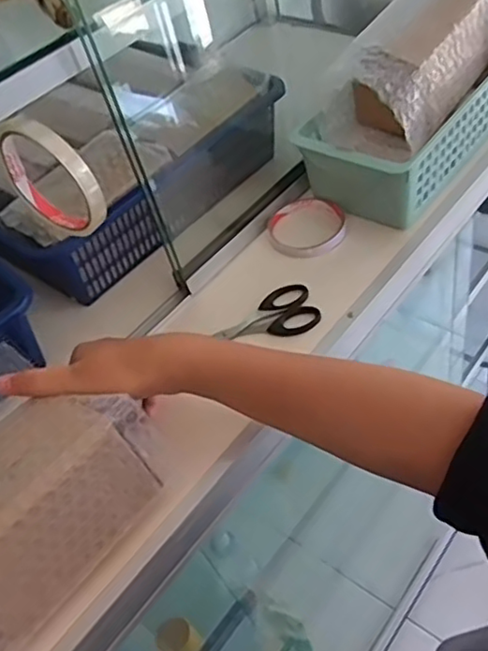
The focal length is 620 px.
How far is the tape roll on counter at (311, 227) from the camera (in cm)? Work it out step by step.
Edge pixels: (266, 228), (345, 228)
Actual size ≈ 8.1 cm
Apparent size = 345 − 266 = 79 px
Depth = focal length × actual size / apparent size = 620 × 8.1 / 79 = 63.6 cm
